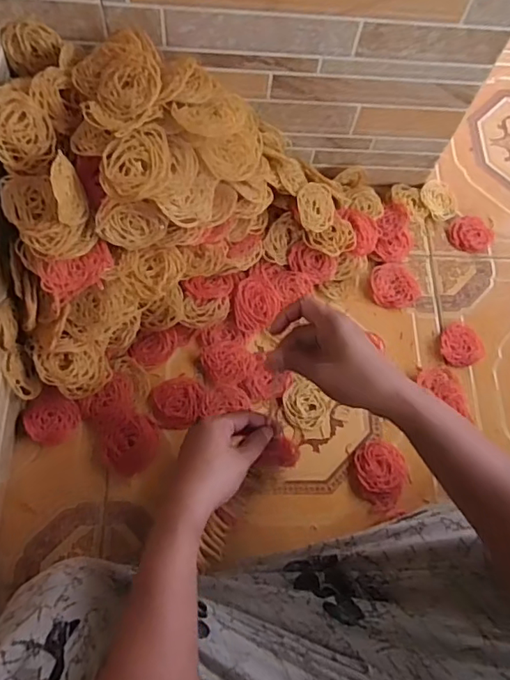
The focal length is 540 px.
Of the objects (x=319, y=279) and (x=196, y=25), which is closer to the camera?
(x=196, y=25)

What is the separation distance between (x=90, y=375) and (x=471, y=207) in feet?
1.83

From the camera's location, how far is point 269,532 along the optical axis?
1.848 ft

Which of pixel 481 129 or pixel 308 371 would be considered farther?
pixel 481 129

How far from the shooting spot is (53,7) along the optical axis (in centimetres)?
50.8

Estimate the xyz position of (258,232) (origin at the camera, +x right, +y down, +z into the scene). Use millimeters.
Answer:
(4, -130, 657)

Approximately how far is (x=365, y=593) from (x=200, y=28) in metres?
0.55

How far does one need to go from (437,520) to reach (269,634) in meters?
0.18

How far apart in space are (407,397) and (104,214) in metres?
0.31

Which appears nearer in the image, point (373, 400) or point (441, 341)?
point (373, 400)

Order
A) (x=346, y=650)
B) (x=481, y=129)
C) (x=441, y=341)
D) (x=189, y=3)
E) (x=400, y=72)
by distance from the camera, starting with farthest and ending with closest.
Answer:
(x=481, y=129) > (x=441, y=341) > (x=400, y=72) > (x=189, y=3) > (x=346, y=650)

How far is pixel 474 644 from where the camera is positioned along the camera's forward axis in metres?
0.43

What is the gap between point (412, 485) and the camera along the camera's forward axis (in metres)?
0.60

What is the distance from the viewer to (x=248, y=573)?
0.50 meters

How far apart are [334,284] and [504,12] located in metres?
0.33

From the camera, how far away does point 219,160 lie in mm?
500

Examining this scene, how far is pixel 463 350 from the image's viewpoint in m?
0.67

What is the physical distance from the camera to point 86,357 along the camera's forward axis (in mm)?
570

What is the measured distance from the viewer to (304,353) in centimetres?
49.2

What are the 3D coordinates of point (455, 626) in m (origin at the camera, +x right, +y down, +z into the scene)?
(0.164, 0.234, 0.444)

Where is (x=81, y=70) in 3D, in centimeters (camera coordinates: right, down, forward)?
(-16.0, -24.8, 49.9)

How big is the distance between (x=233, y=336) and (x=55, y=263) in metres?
0.23

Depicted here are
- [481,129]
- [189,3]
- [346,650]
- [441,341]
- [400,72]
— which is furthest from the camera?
[481,129]
